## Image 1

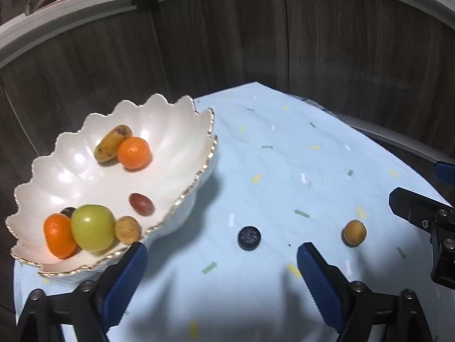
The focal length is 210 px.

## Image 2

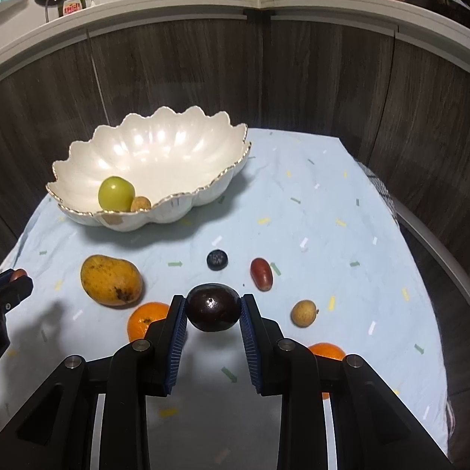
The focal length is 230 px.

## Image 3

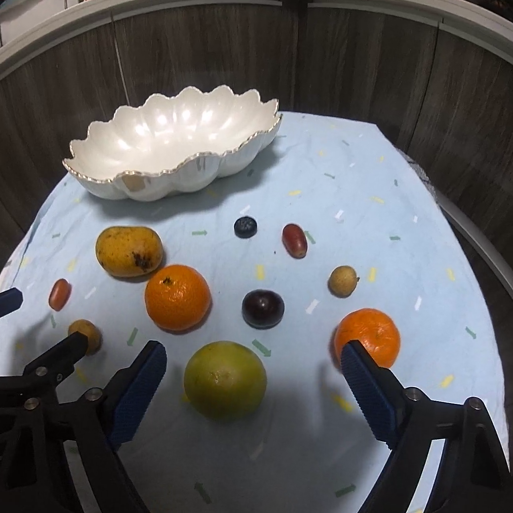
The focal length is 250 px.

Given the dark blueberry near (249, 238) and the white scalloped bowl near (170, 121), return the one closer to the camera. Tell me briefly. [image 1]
I'd say the dark blueberry.
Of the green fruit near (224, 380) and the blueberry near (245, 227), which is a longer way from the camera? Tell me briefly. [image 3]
The blueberry is the more distant one.
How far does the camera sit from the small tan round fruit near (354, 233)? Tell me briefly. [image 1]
The camera is 0.149 m from the small tan round fruit near (354, 233).
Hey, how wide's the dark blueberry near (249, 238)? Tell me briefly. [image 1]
0.021 m wide.
